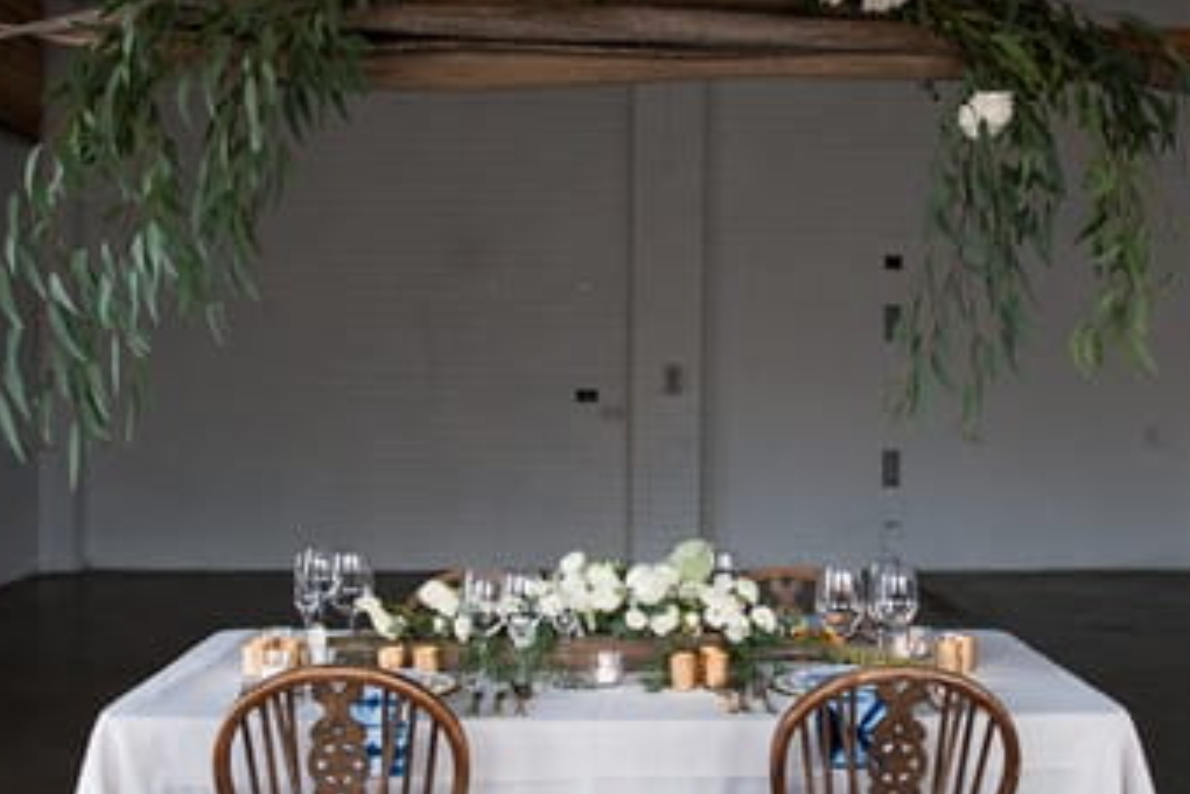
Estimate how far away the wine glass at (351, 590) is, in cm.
307.8
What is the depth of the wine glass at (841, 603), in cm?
311.3
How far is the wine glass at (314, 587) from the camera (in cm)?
306.1
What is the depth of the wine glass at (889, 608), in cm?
300.4
